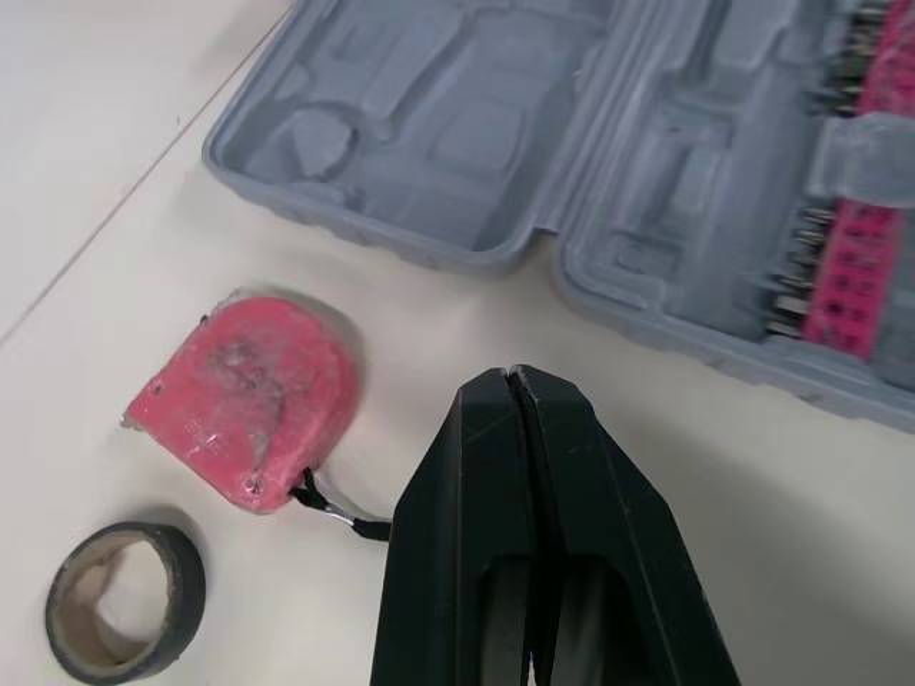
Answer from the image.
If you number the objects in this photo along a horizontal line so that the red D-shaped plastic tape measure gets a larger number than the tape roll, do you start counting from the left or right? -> left
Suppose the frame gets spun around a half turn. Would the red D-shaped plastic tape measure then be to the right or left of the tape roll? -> left
